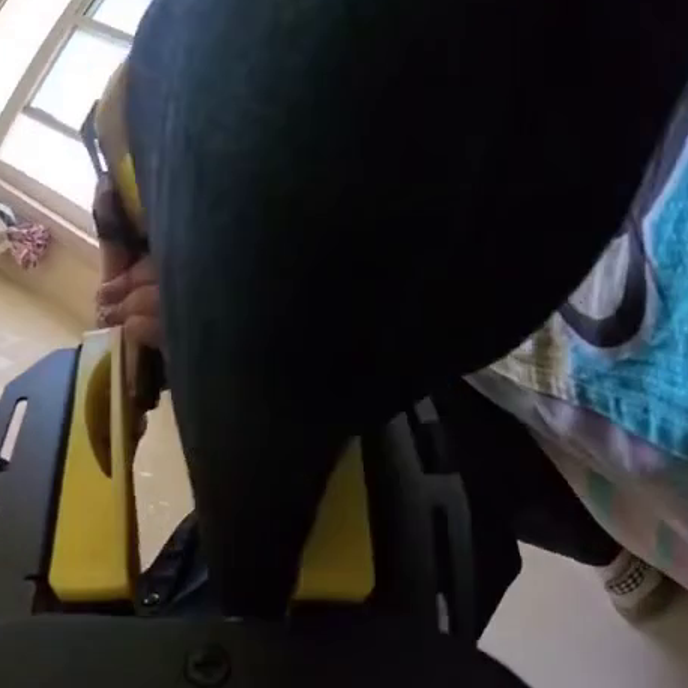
what is distance of the spot at <35, 488> to the camera
(1) 0.058 m (2) 0.038 m
1
Check whether the distance from the camera to the spot at <3, 604> is below 0.019 m.
(1) Yes (2) No
2
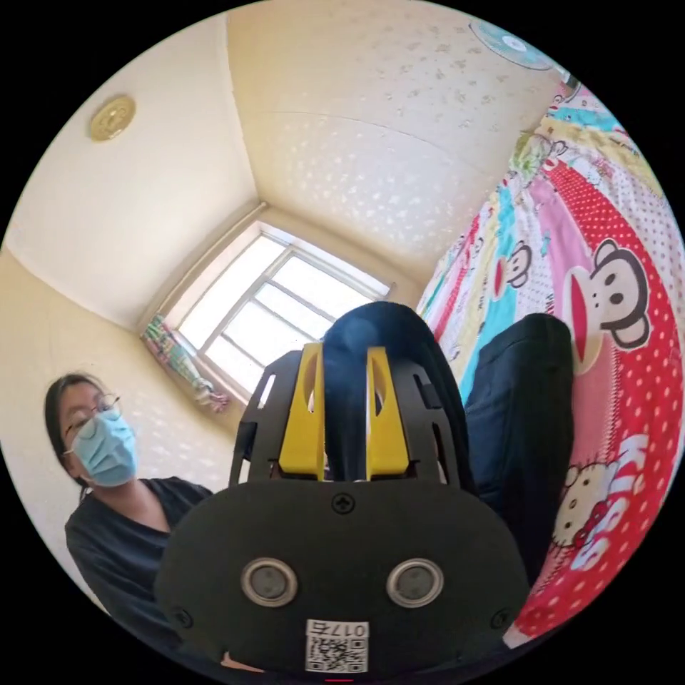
what is distance of the spot at <279, 456> to the camera
(1) 0.032 m (2) 0.060 m
2
Check whether the distance from the camera to the spot at <176, 353> is below 3 m.
(1) Yes (2) No
1
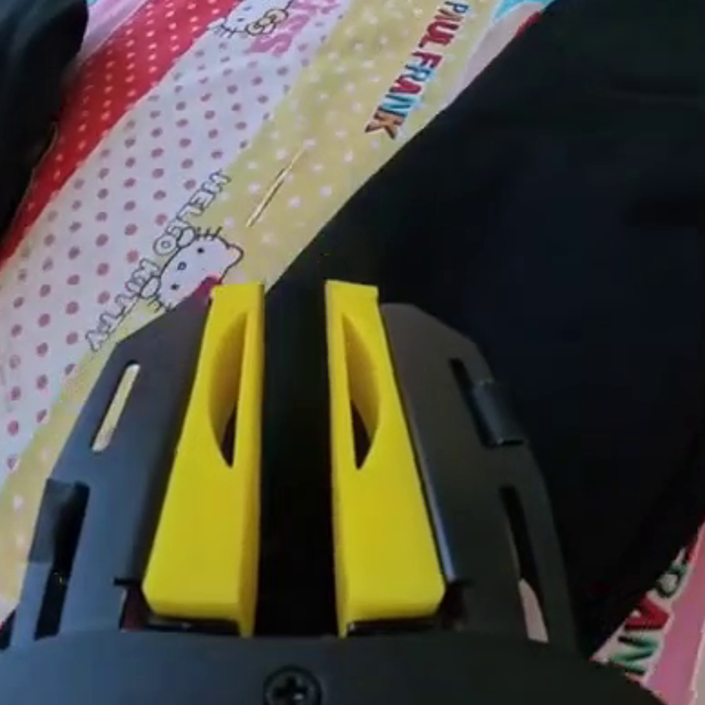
what is distance of the spot at <31, 135> to the camera
(1) 3.056 m (2) 0.642 m (3) 0.294 m (4) 1.401 m
3
Check whether the distance from the camera to the spot at <341, 666> is below 0.1 m.
(1) No (2) Yes
2
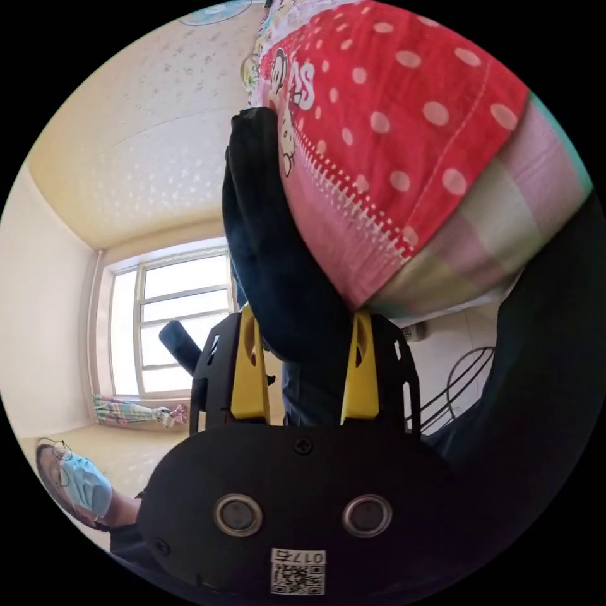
what is distance of the spot at <167, 382> to the camera
(1) 6.522 m (2) 4.070 m (3) 1.585 m (4) 2.540 m
3
Check whether the distance from the camera to the spot at <202, 337> is below 0.7 m.
(1) No (2) Yes
1
